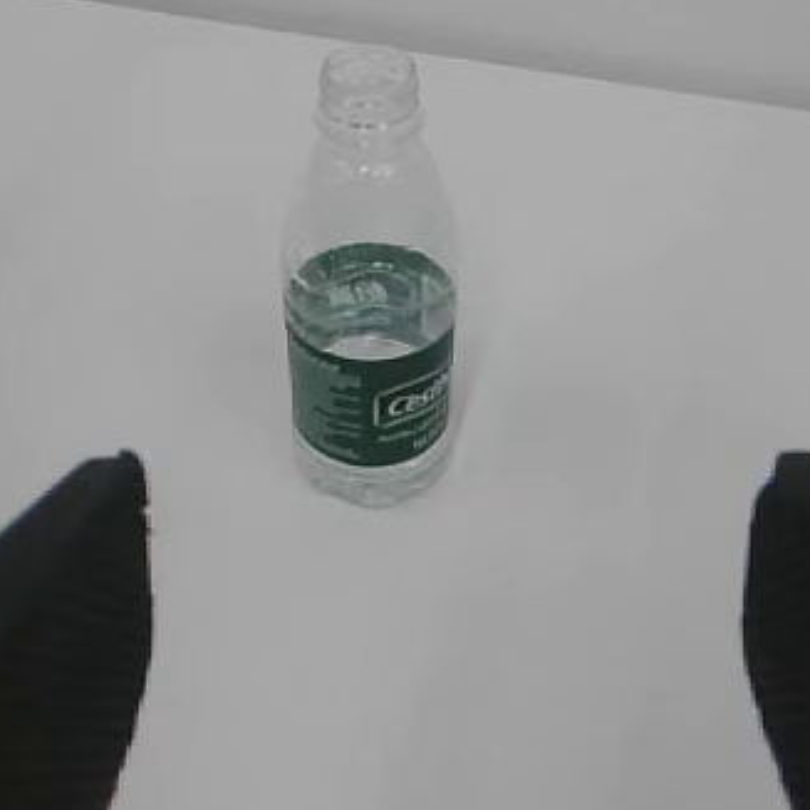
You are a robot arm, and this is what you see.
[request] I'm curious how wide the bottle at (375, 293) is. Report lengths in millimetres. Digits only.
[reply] 57
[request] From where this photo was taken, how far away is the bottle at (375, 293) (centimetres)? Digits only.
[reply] 38.7
